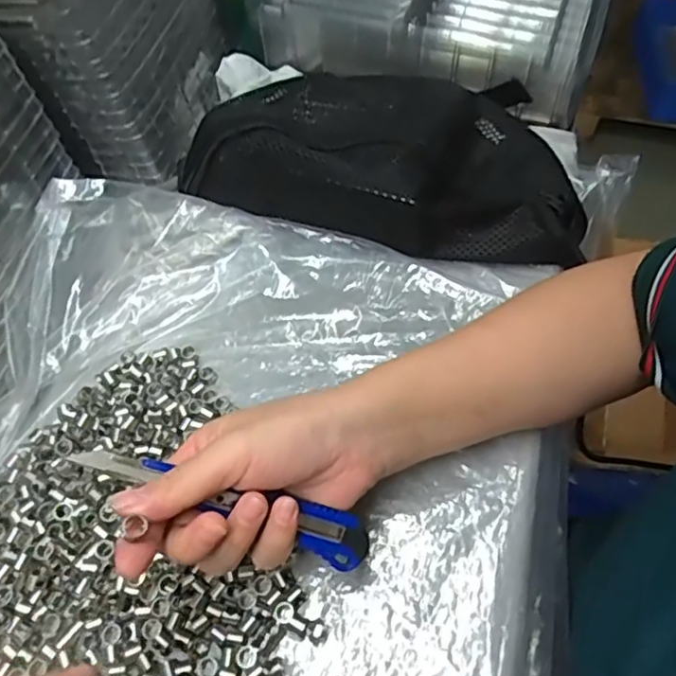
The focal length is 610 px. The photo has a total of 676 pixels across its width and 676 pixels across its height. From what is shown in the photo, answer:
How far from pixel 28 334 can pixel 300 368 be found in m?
0.171

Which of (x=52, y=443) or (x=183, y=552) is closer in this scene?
(x=183, y=552)

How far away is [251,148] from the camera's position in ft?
1.359

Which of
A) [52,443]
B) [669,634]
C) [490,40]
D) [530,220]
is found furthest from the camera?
[490,40]

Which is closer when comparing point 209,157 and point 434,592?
point 434,592

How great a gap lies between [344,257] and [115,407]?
18.3 cm

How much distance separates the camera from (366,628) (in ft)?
1.025

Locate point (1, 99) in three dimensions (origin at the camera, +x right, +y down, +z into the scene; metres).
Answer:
(-0.198, -0.140, 0.362)

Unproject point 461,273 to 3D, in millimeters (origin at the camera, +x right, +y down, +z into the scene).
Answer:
(87, -45, 424)

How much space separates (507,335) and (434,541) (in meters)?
0.119

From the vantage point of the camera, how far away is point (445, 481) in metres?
0.350

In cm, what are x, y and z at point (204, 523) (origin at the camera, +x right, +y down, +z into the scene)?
(-5.6, 7.8, 25.7)

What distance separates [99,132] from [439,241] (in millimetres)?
253

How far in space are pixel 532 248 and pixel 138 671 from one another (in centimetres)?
34.4

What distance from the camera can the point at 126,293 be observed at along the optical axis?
427 mm

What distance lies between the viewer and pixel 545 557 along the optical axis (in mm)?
414

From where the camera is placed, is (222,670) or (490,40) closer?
(222,670)

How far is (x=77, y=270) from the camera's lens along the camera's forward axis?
18.11 inches

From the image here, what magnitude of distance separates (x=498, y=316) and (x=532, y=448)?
0.272 ft

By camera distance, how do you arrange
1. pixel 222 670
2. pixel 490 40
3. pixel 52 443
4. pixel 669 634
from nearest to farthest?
1. pixel 669 634
2. pixel 222 670
3. pixel 52 443
4. pixel 490 40

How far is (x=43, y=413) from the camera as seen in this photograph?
39.7 cm

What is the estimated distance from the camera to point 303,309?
0.411 metres

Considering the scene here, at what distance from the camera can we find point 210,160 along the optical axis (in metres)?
0.432
